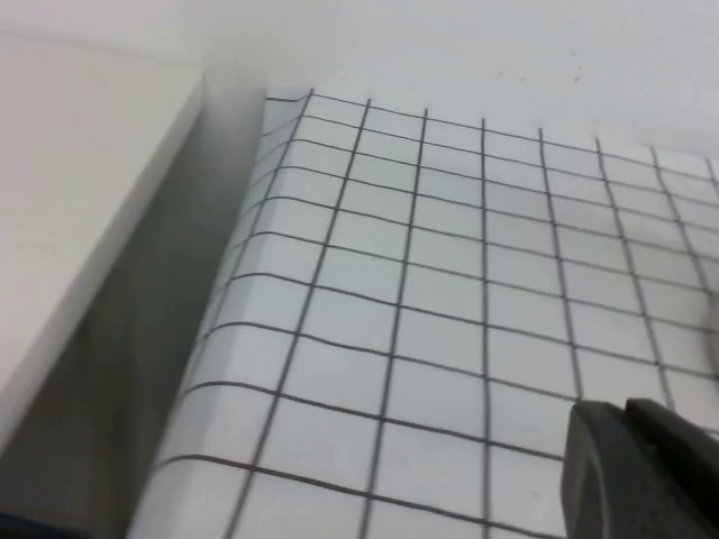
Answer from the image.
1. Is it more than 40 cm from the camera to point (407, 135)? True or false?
true
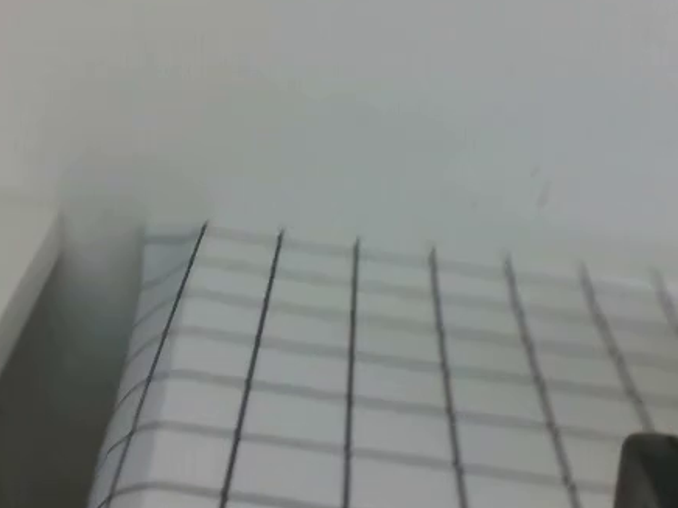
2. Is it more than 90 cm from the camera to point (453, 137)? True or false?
false
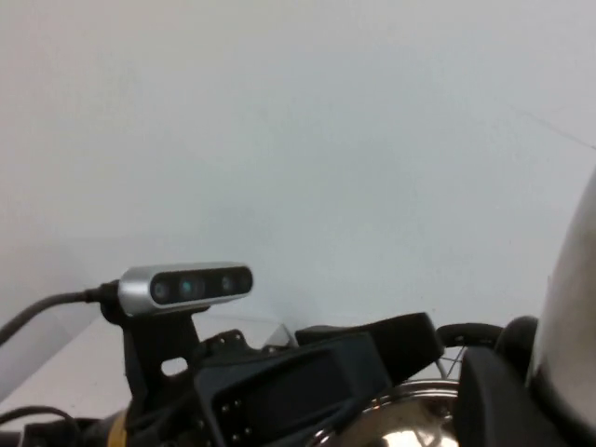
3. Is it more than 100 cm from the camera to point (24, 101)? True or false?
false
